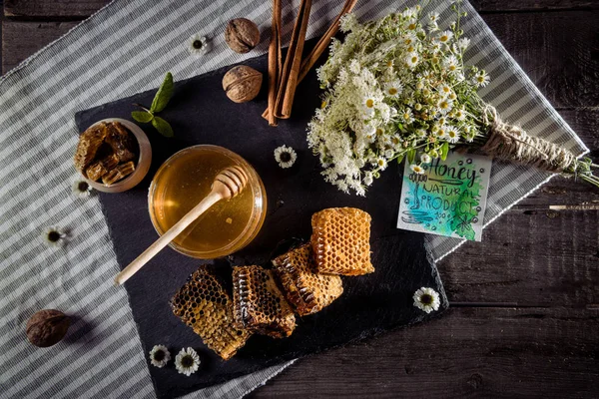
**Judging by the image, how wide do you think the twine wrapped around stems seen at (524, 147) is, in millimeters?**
The twine wrapped around stems seen at (524, 147): about 25 millimeters.

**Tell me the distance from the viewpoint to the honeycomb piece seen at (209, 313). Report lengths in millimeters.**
The honeycomb piece seen at (209, 313) sits about 718 millimeters away.

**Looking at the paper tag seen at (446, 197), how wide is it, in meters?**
I'd put it at 0.077 meters.

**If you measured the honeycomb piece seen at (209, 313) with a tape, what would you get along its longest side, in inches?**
Somewhere around 3.0 inches.

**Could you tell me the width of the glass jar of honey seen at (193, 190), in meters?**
Something like 0.102 meters.

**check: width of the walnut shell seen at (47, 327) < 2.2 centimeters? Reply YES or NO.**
NO

